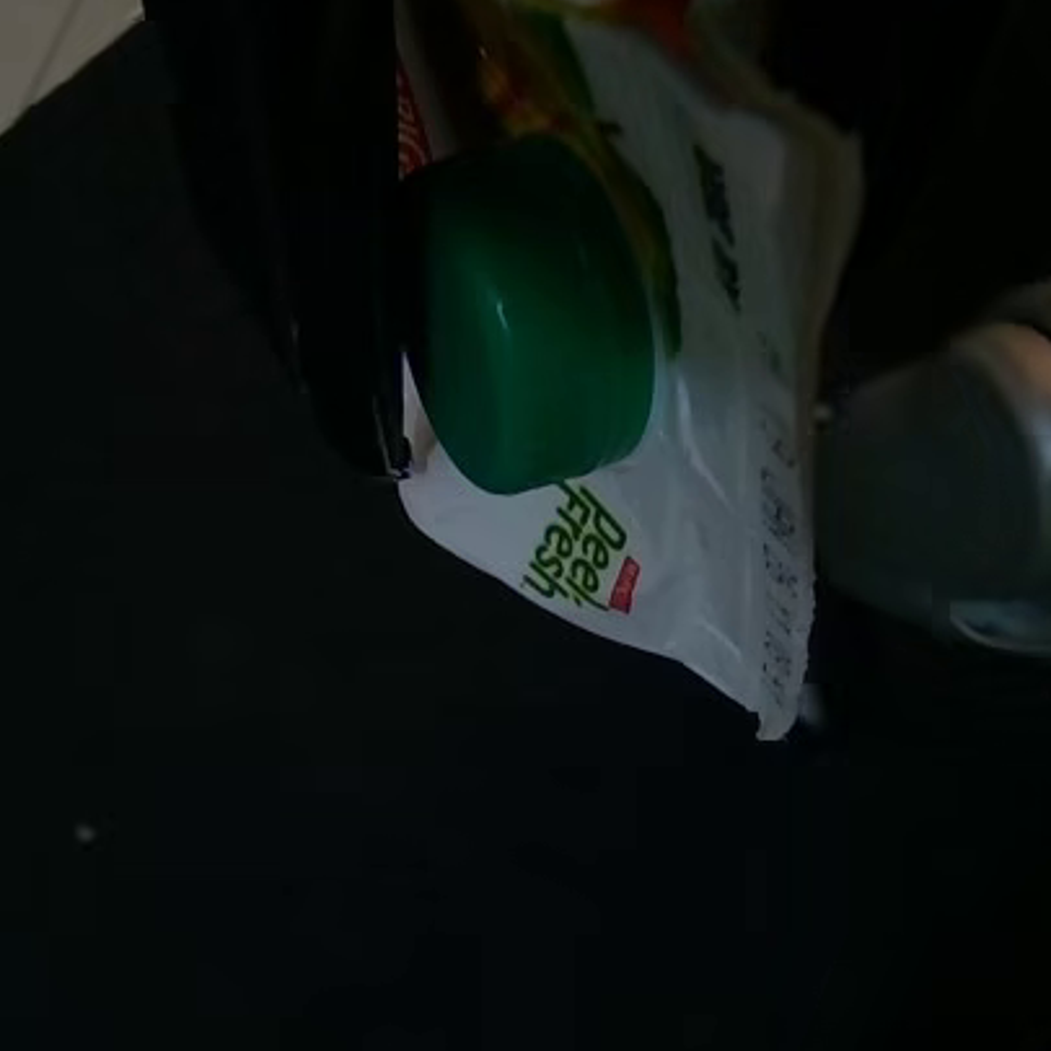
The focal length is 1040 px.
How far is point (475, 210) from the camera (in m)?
0.077
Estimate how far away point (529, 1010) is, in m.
0.549
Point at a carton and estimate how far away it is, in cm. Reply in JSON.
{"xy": [695, 379], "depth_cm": 7.8}
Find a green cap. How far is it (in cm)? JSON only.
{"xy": [534, 317], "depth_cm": 7.6}
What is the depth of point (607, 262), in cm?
7.8
